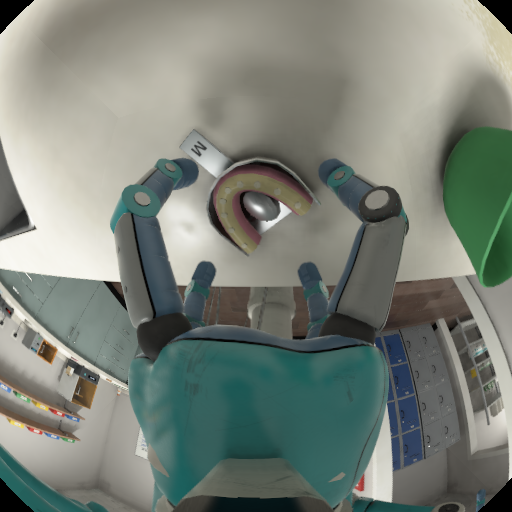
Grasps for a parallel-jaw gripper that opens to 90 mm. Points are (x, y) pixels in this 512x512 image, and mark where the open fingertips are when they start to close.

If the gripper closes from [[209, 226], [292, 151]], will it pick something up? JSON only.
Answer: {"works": true}

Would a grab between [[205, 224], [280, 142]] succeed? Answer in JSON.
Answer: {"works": true}

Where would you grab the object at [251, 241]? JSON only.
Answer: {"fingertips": [[215, 232], [301, 159]]}

